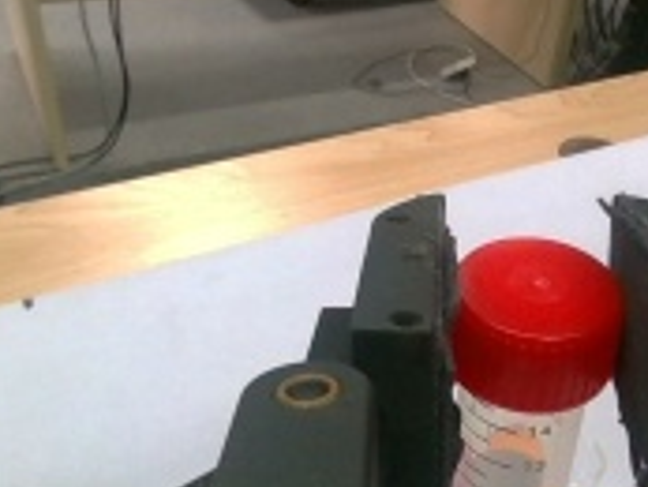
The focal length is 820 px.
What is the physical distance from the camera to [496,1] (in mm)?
2134

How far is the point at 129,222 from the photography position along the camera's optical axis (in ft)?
1.49

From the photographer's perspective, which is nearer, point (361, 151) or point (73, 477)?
point (73, 477)

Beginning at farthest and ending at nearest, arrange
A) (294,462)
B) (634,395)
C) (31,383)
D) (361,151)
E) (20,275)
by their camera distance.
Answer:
(361,151) > (20,275) > (31,383) > (634,395) > (294,462)

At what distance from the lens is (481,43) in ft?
7.37

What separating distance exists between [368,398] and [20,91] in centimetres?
200.7

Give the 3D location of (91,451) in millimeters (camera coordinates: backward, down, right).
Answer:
(-309, 76, -82)

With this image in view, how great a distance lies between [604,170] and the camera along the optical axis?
470 mm

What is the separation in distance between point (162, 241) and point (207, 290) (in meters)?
0.07

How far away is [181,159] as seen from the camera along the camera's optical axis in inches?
67.65

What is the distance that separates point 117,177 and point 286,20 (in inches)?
33.96

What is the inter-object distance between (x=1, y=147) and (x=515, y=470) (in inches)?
70.19

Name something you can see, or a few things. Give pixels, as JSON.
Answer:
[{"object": "clear graduated tube", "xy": [533, 324]}]

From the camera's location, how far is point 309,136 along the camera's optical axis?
1809 mm

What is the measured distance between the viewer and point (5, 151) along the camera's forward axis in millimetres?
1735

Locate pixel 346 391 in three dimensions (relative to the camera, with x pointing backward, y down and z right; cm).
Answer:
(-7.2, 1.3, 0.2)

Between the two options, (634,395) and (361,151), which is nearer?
(634,395)

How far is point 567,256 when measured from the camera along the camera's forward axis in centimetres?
10.2
